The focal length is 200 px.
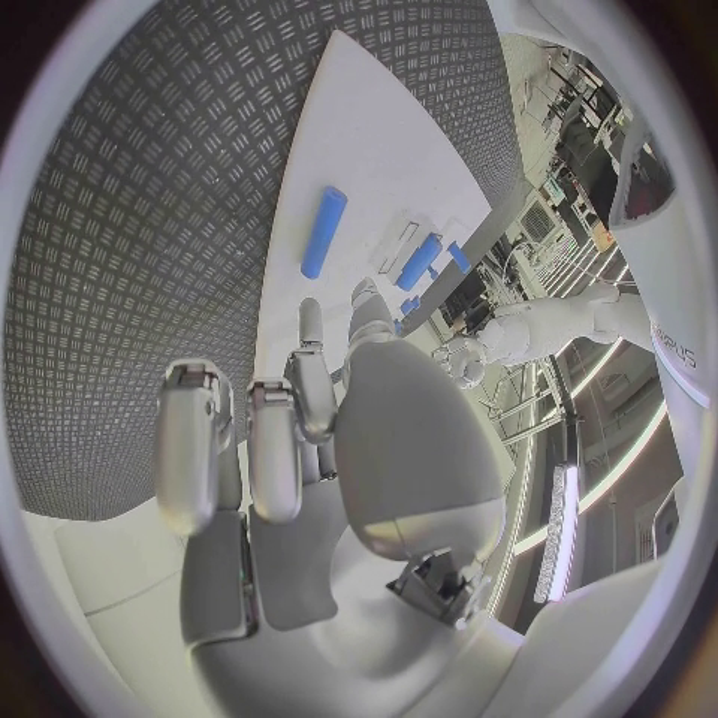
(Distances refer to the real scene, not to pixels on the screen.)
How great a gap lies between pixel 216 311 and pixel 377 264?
15.1cm

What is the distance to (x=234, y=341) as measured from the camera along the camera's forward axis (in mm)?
153

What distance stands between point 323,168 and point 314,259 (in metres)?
0.045

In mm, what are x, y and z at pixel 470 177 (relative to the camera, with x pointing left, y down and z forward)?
(-133, -165, 169)

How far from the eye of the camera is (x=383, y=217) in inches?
5.91

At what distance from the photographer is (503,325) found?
35.5 centimetres

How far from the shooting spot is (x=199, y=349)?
0.129 metres

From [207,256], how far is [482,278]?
2057 mm

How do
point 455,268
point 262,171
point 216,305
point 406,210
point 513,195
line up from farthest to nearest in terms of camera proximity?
point 455,268, point 513,195, point 406,210, point 216,305, point 262,171

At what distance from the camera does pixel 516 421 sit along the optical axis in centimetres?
204.3

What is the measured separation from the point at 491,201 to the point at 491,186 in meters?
0.053

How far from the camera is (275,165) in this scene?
7.6cm

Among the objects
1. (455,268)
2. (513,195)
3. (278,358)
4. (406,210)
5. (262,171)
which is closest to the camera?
(262,171)

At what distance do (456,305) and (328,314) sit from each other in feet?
6.022

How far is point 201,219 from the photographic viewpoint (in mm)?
71

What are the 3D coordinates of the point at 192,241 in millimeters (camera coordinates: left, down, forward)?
(80, -47, 75)

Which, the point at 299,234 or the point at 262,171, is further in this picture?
the point at 299,234

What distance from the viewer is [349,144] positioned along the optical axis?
0.086 metres

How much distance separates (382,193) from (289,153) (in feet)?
0.251

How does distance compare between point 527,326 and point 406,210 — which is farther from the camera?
point 527,326

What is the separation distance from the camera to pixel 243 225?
3.51 inches

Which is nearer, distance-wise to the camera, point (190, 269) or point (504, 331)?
point (190, 269)

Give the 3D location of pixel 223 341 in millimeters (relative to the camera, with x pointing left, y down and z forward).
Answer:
(105, -11, 144)
